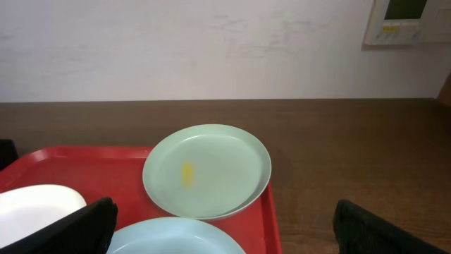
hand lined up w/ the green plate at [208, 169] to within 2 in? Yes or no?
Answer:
No
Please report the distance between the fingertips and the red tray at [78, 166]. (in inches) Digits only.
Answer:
14.9
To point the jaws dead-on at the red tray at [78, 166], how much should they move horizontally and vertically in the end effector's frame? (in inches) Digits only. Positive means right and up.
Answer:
[-9.7, -5.9]
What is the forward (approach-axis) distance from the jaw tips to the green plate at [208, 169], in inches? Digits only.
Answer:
8.7
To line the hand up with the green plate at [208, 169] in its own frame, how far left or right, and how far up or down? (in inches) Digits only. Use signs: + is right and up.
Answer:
[-1.0, -5.3]
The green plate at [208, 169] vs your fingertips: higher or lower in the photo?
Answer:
Higher
